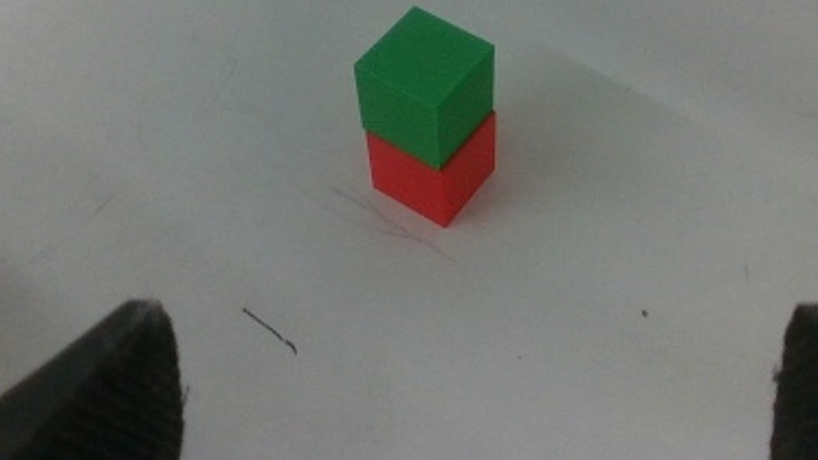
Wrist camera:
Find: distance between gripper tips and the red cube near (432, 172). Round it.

It's 0.39 m.

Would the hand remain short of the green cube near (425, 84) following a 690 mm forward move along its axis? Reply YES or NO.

NO.

